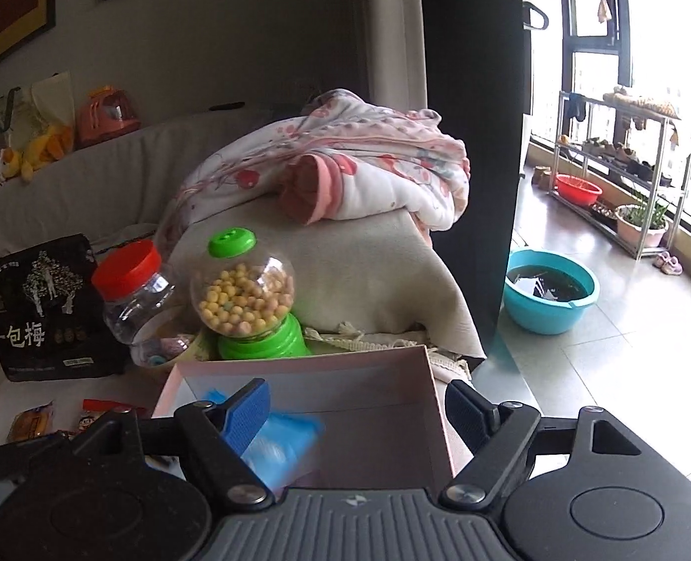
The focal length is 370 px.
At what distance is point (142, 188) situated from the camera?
88.0 centimetres

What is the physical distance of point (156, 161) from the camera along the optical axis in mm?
846

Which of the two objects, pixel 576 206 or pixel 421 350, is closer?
pixel 421 350

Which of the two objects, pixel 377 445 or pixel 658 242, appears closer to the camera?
pixel 377 445

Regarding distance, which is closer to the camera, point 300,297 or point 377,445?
point 377,445

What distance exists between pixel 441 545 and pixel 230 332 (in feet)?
0.860

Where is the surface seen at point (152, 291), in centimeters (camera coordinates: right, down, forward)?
(-15.5, 0.7, 26.9)

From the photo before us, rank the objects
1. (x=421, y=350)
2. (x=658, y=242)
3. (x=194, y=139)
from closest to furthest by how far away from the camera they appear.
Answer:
(x=421, y=350) → (x=194, y=139) → (x=658, y=242)

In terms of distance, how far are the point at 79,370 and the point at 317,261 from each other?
0.314 m

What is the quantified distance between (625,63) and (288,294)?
2.643 m

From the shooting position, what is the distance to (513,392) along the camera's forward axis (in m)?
0.954

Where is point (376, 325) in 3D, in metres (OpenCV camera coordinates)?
(0.031, 0.045, 0.366)

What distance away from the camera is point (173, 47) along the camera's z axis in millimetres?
873

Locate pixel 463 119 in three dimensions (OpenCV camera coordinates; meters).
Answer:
(0.278, -0.386, 0.794)

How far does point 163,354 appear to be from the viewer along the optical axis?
0.965 ft

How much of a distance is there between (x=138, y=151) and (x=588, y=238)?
6.936 feet

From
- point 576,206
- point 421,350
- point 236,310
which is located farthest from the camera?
point 576,206

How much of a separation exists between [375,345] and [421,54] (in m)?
0.539

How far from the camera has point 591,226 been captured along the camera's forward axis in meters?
1.871

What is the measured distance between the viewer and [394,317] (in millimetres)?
361

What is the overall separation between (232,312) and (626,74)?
2.661 meters

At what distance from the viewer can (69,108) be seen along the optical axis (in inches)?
34.96

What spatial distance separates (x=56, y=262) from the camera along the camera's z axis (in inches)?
12.59
